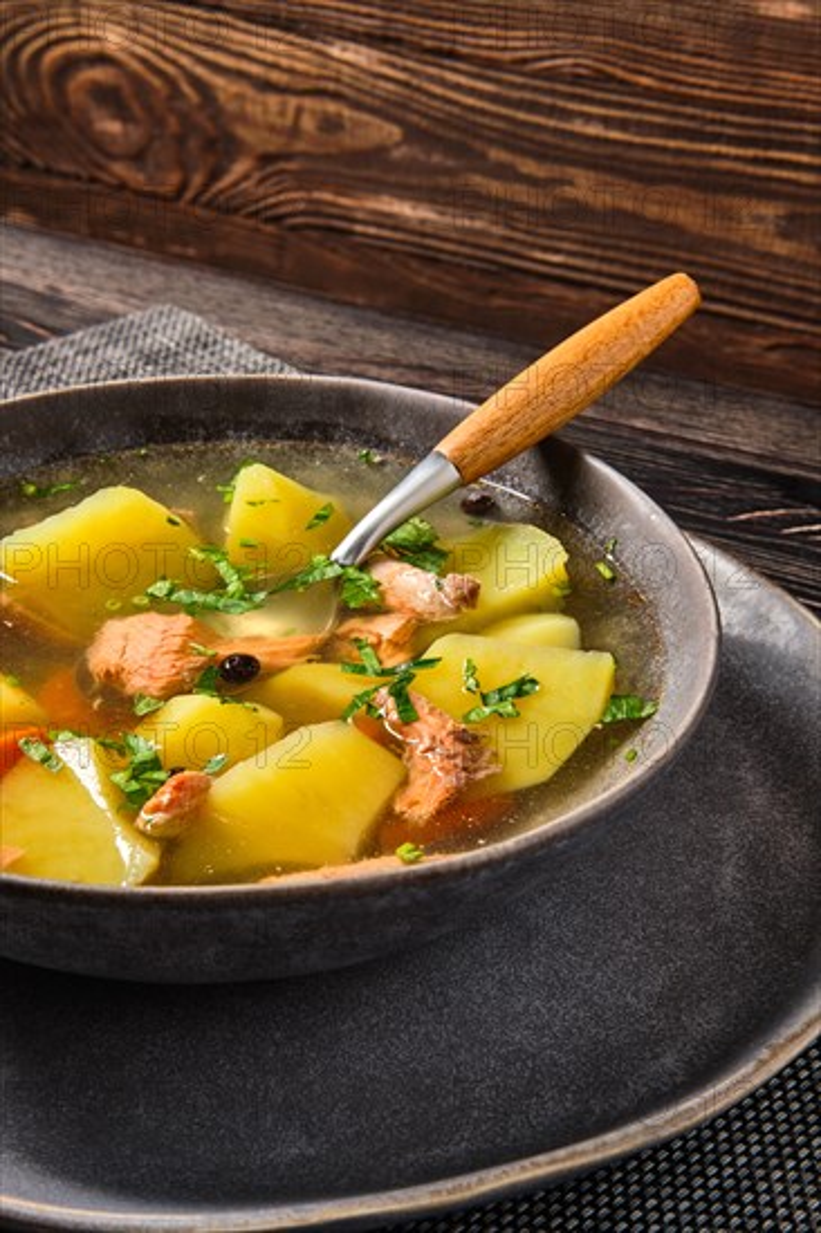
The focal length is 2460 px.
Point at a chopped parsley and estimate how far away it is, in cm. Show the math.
Position in the image: (220, 595)
Edges: (146, 588), (270, 592)
Size in the image = √((270 - 146)² + (592 - 588)²) = 124 px
Real size ≈ 3.3 cm
Depth = focal length · real size / size in the image = 2460 · 3.3 / 124 = 65.5 cm
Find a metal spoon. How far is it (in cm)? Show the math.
Position in the image: (532, 404)
Edges: (335, 557), (694, 283)
Size in the image = √((694 - 335)² + (557 - 283)²) = 452 px
Real size ≈ 12.5 cm
Depth = focal length · real size / size in the image = 2460 · 12.5 / 452 = 68.0 cm
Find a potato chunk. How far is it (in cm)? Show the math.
Position in the image: (290, 808)
Edges: (169, 868), (393, 756)
Size in the image = √((393 - 169)² + (868 - 756)²) = 250 px
Real size ≈ 5.8 cm
Depth = focal length · real size / size in the image = 2460 · 5.8 / 250 = 57.1 cm
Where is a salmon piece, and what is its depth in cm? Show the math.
Position in the image: (173, 653)
Edges: (86, 657), (321, 644)
Size in the image = √((321 - 86)² + (657 - 644)²) = 235 px
Real size ≈ 5.9 cm
Depth = focal length · real size / size in the image = 2460 · 5.9 / 235 = 61.8 cm
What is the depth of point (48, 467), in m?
0.69
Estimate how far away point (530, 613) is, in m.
0.65
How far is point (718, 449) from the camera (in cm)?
90.4
